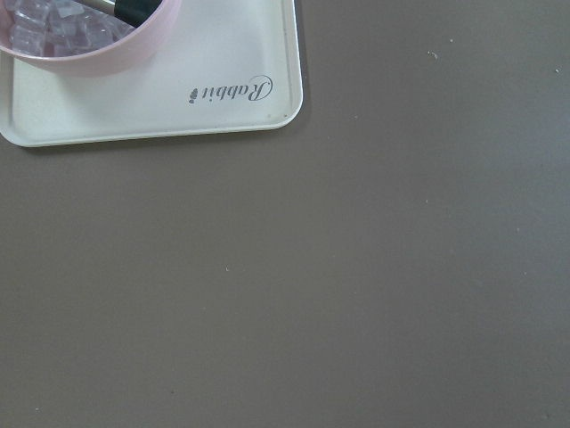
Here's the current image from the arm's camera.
The distance from the camera to point 99,288 exceeds that to point 132,43 by 5 cm.
The distance between the lens and point 14,397 is 37 cm.
Measured in 3D, the distance from point 99,288 to point 282,75 is 28 cm.
Along the camera's viewing axis, point 3,176 is 41 cm out.
Seen from the camera, point 166,382 lies at a depth of 38 cm.
Looking through the camera, point 282,75 is about 43 cm away.
The straight-line distance between point 14,397 and point 166,382 is 14 cm.
